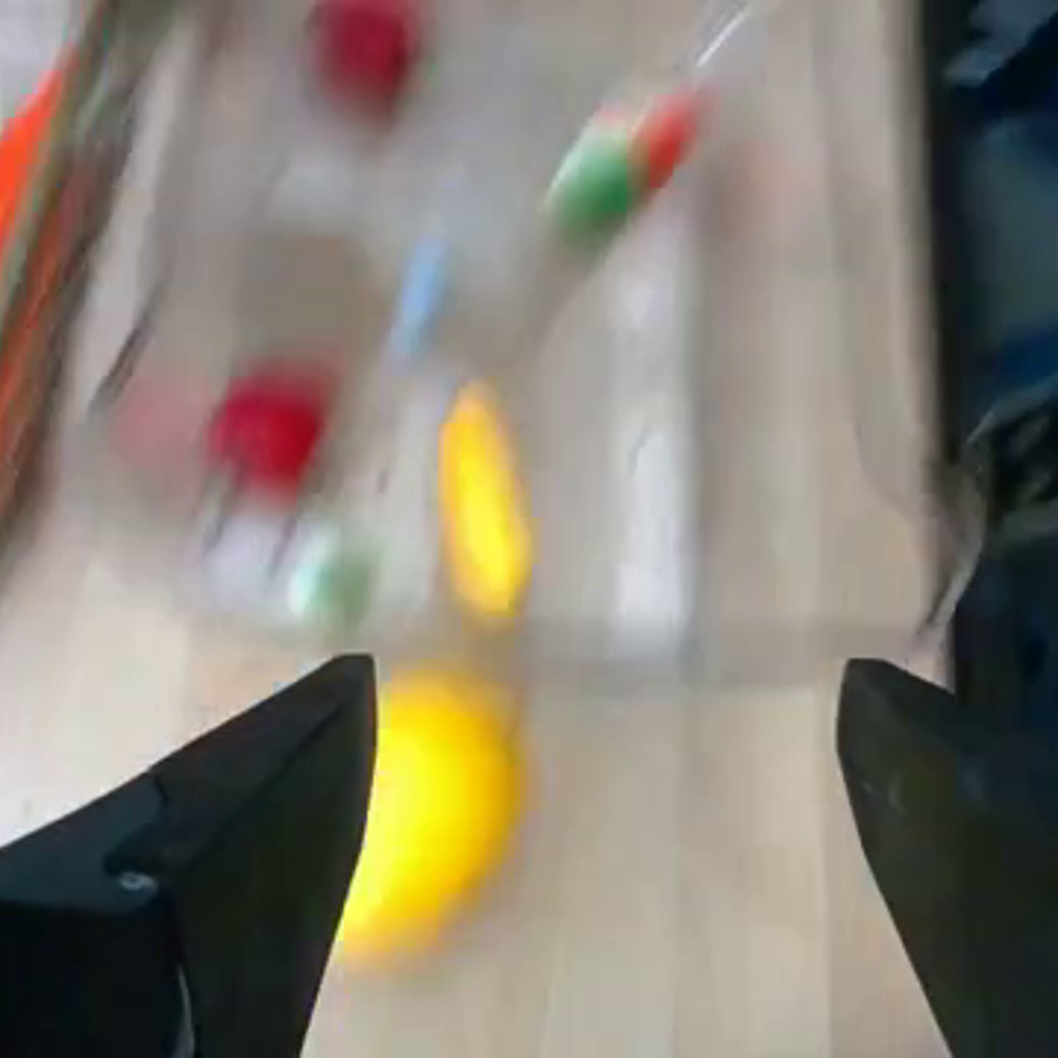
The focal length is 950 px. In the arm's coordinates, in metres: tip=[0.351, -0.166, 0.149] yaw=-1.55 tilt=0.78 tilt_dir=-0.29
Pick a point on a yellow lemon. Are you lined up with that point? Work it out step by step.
Yellow lemon: pixel (430, 800)
Where the gripper would land if lowered straight down: (392, 811)
Gap right in the image ≈ 0.009 m
Gap up in the image ≈ 0.003 m
Image right, in the arm's axes = (cos(yaw), sin(yaw)) = (cos(-1.55), sin(-1.55)) = (0.021, -1.000)
Image up, in the arm's axes = (-sin(yaw), cos(yaw)) = (1.000, 0.021)
Move = gap right × image right + gap up × image up = 0.009 × (0.021, -1.000) + 0.003 × (1.000, 0.021) = (0.003, -0.009) m
Target = tip + move = (0.351, -0.166) + (0.003, -0.009) = (0.354, -0.175) m
Distance to move = √(0.003² + (-0.009)²) = 0.009 m
Lined up (within 0.02 m)? 0.009 < 0.02, so yes
